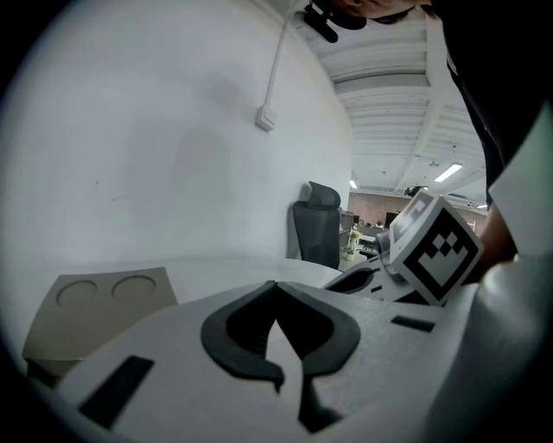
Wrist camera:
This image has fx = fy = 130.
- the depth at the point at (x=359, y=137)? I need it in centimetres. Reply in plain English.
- Approximately 240.9cm.
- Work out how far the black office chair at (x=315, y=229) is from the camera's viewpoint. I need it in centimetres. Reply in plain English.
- The camera is 85.6cm from the black office chair at (x=315, y=229).
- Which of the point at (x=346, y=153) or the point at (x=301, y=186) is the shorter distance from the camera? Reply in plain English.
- The point at (x=301, y=186), by the look of it.
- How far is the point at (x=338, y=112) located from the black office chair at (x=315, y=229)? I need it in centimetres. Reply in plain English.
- I'd say 164.0cm.
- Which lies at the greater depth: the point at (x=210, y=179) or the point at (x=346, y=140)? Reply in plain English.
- It's the point at (x=346, y=140).
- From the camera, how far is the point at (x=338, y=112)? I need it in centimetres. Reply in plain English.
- Approximately 133.0cm.
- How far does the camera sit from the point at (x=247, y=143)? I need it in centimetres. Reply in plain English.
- 48.7cm or so.
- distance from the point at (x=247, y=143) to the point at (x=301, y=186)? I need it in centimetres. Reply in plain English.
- About 48.2cm, straight-line.
